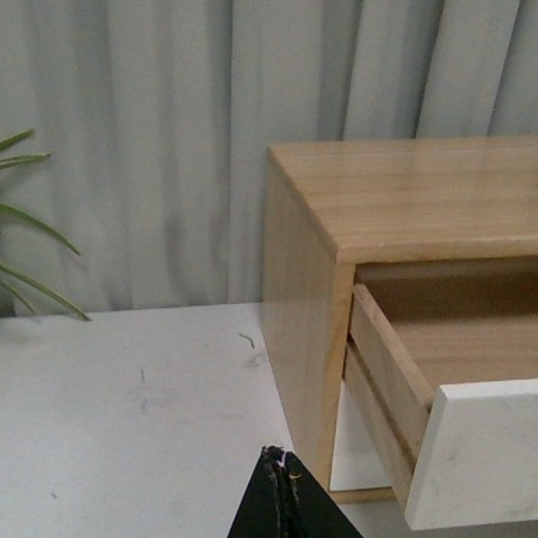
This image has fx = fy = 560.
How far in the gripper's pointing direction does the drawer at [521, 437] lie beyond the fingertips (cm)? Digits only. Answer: 9.6
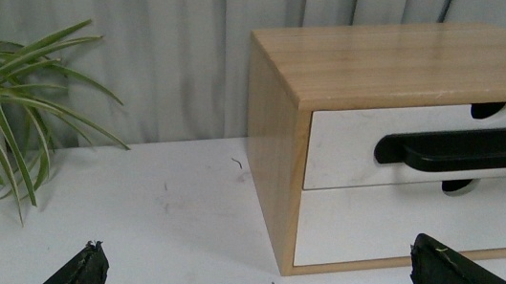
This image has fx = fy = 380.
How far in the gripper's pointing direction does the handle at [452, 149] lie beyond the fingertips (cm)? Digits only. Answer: 20.4
